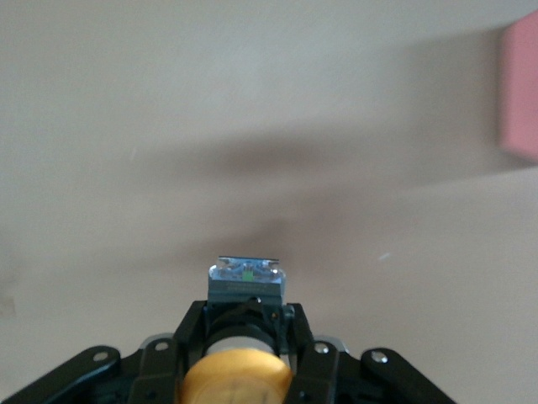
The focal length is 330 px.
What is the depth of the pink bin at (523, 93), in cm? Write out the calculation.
Real size ≈ 10.0 cm
Edge pixels: (518, 20), (518, 154)
Size in pixels = 154 - 20 = 134 px
Distance from the camera = focal length * real size / size in pixels = 330 * 10.0 / 134 = 24.6 cm
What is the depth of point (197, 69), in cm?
24.8
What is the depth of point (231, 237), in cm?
28.3
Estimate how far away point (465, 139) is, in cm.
26.3
